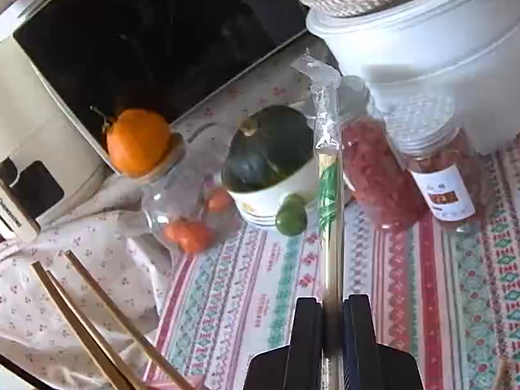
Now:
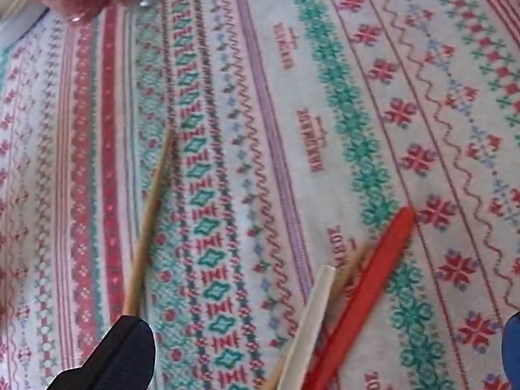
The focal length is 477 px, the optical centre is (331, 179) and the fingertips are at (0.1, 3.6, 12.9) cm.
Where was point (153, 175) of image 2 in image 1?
out of view
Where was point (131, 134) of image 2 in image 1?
[459, 354]
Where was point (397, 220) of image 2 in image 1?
out of view
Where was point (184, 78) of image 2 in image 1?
[513, 312]
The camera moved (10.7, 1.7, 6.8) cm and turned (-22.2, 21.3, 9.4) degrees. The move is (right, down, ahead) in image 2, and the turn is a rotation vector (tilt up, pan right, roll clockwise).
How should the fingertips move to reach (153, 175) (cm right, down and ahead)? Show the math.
In image 1: out of view, so can't triangulate
Depth ≈ 28.0 cm
Right of the camera ≈ -11.0 cm
Down from the camera ≈ -0.2 cm
From the fingertips = (right, down, depth) - fingertips = (-11.0, -0.2, 28.0) - (0.1, 3.6, 12.9) = (-11.1, -3.8, 15.1) cm
If I closed now, would that point be between the fingertips? no
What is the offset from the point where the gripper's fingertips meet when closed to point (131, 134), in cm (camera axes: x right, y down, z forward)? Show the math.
In image 1: (459, 354)
Lens distortion: too large to triangulate
Depth ≈ 30.1 cm
Right of the camera ≈ -13.5 cm
Down from the camera ≈ -3.0 cm
From the fingertips = (right, down, depth) - fingertips = (-13.5, -3.0, 30.1) - (0.1, 3.6, 12.9) = (-13.6, -6.6, 17.2) cm
If I closed now, would that point be between the fingertips? no
